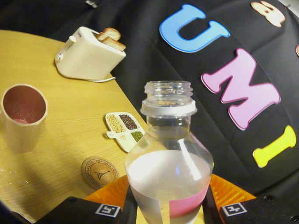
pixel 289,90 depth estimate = 46.5 centimetres
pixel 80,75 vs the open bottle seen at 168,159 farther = pixel 80,75
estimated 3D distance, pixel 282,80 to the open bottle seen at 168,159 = 79.6 centimetres
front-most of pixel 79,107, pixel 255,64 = pixel 79,107
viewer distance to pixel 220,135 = 62.4 centimetres
